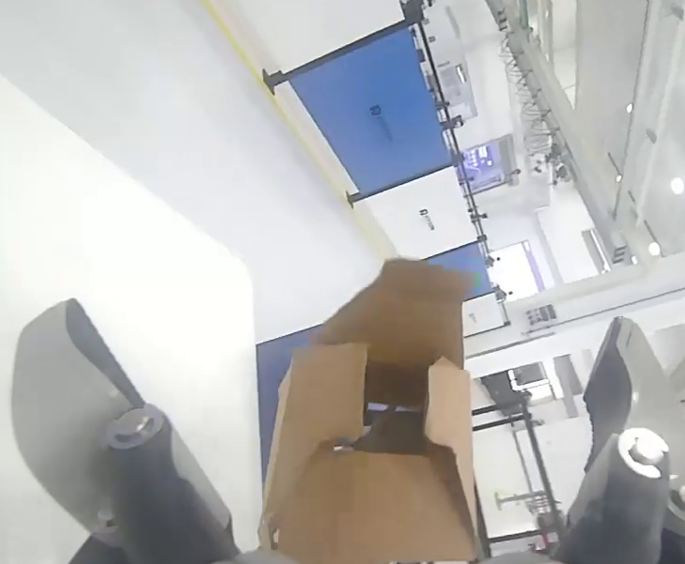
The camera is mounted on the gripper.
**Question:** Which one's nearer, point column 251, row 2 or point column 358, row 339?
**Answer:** It's point column 358, row 339.

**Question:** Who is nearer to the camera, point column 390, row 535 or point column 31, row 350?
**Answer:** I'd say point column 31, row 350.

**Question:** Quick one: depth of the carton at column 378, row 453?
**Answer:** That's 0.6 ft.

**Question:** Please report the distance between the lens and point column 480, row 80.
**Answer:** About 19.5 ft from the camera.

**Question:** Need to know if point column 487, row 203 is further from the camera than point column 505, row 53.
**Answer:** yes

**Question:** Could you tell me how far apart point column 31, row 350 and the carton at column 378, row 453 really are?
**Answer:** That's roughly 0.4 ft.

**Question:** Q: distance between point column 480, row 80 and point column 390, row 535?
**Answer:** Just about 21.9 ft.

